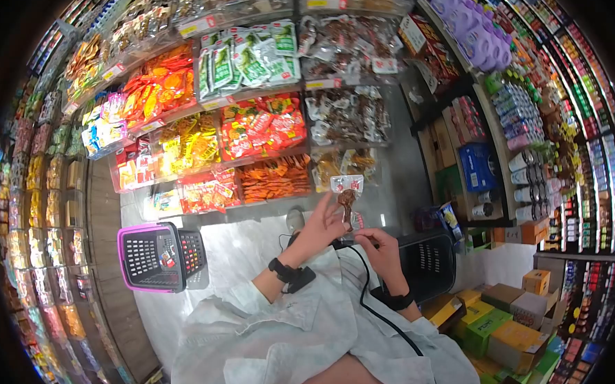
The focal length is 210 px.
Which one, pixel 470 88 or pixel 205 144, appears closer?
pixel 205 144

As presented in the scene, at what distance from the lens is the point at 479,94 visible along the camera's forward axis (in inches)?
28.85

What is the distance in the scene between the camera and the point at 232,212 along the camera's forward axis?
4.961ft

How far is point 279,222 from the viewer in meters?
1.471

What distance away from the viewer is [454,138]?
1035 millimetres

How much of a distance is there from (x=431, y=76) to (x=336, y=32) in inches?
37.42

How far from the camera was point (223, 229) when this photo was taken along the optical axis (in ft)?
4.817

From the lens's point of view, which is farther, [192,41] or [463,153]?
[463,153]

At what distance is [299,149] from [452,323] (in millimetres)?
1544

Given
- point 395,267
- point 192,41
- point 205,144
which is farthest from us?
point 205,144

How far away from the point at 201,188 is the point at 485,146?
150.7 cm

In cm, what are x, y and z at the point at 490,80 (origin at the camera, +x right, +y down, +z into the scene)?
(95.8, -61.3, 68.9)

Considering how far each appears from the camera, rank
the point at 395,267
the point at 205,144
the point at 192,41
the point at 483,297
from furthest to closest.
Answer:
the point at 483,297, the point at 205,144, the point at 192,41, the point at 395,267

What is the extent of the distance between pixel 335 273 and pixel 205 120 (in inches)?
27.10

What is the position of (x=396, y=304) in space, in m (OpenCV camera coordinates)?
(0.194, 0.245, 0.388)

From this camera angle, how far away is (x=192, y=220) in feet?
4.670

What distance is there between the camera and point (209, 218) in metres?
1.487

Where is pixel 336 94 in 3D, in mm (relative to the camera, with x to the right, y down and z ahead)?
(90, -314, 628)

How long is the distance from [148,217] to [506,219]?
5.885ft

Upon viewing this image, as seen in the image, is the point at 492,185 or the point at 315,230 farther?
the point at 492,185

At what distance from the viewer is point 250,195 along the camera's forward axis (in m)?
0.874

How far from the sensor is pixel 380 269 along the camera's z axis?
41.4 centimetres

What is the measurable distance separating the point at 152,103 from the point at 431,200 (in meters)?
1.763
